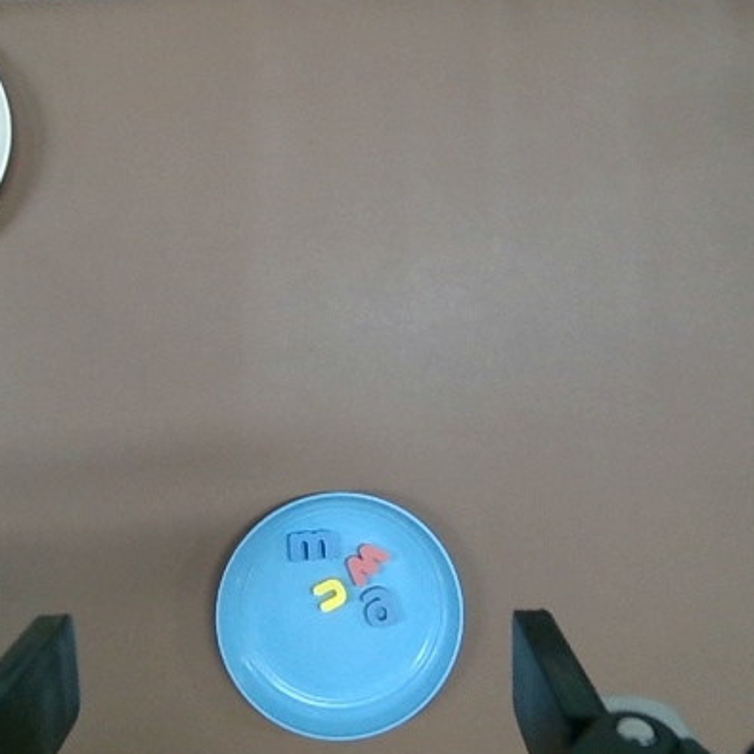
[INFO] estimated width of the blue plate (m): 0.196
